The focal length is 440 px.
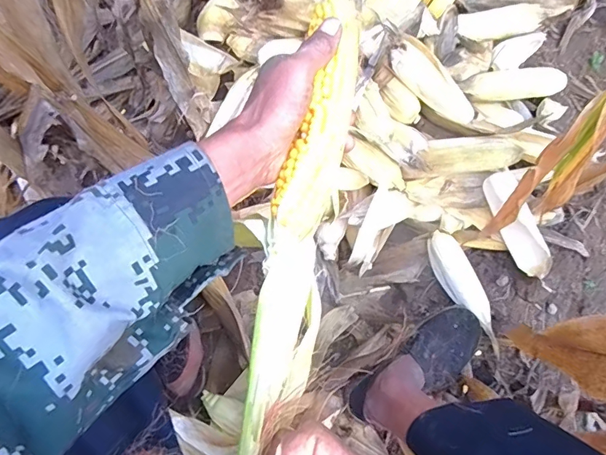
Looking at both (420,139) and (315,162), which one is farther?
(420,139)

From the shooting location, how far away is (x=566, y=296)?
2.770 ft

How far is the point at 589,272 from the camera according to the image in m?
0.877

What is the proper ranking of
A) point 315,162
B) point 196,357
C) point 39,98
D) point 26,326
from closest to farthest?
point 26,326 < point 315,162 < point 39,98 < point 196,357

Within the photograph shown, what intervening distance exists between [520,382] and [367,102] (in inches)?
23.06

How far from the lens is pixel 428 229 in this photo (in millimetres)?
900

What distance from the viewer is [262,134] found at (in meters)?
0.329

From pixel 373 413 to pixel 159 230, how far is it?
537mm

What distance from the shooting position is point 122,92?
0.941 meters

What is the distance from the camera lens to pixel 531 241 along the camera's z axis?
2.708 feet

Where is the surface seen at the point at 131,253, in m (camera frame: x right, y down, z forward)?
(-0.111, 0.017, 0.283)

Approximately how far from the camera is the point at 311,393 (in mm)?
768

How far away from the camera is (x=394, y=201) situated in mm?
857

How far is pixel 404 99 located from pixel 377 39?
0.411 feet

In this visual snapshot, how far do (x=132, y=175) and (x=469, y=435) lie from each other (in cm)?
47.7

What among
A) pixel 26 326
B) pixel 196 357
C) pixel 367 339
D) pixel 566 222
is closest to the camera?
pixel 26 326

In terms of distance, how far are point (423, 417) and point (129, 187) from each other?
1.669 ft

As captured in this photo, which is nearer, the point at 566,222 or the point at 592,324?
the point at 592,324

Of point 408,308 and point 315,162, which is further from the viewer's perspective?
point 408,308

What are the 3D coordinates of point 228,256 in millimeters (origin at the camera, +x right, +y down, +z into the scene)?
(-61, 23, 357)

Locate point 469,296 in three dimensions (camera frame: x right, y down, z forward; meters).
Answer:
(0.312, 0.129, 0.819)

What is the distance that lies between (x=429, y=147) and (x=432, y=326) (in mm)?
341

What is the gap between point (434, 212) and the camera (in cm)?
89.5
